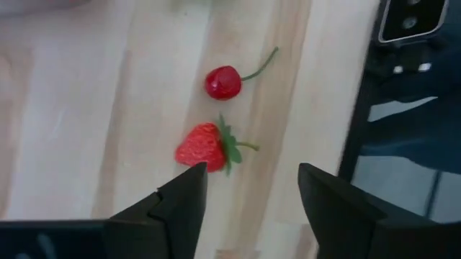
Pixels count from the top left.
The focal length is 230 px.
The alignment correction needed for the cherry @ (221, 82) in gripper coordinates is 0.7 inches left and 1.4 inches up.
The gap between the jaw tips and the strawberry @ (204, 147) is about 1.6 inches.
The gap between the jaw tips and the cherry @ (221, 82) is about 2.5 inches.
